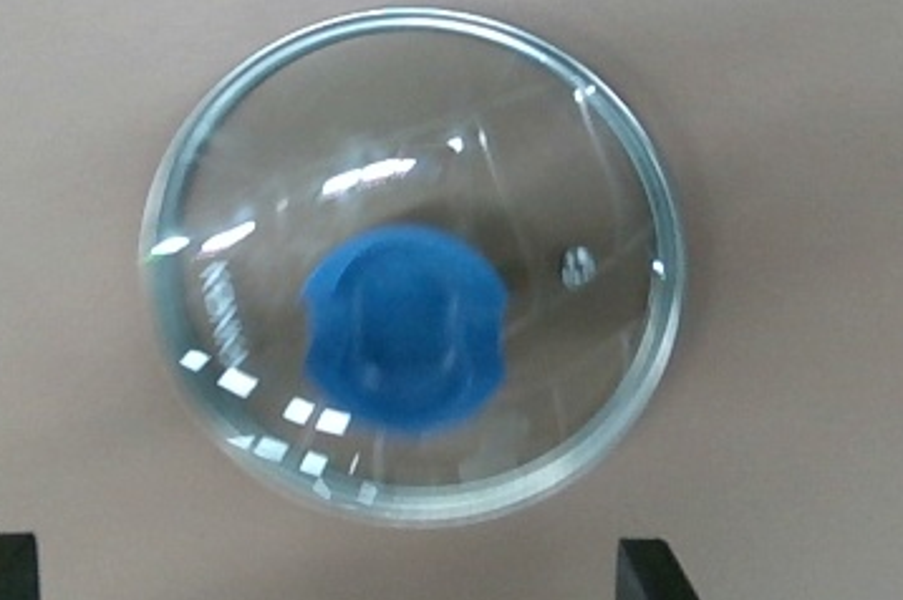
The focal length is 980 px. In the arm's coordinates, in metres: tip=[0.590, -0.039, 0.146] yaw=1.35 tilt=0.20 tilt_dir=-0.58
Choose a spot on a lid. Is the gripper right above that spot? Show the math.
Lid: at (412, 245)
Going straight down, the gripper lands at: (385, 303)
Gap right in the image ≈ 0.008 m
Gap up in the image ≈ 0.016 m
Image right, in the arm's axes = (cos(yaw), sin(yaw)) = (cos(1.35), sin(1.35)) = (0.219, 0.976)
Image up, in the arm's axes = (-sin(yaw), cos(yaw)) = (-0.976, 0.219)
Move = gap right * image right + gap up * image up = 0.008 * (0.219, 0.976) + 0.016 * (-0.976, 0.219) = (-0.014, 0.011) m
Target = tip + move = (0.590, -0.039) + (-0.014, 0.011) = (0.576, -0.028) m
Length of the move = sqrt((-0.014)^2 + 0.011^2) = 0.018 m
Lined up (within 0.02 m)? 0.018 < 0.02, so yes
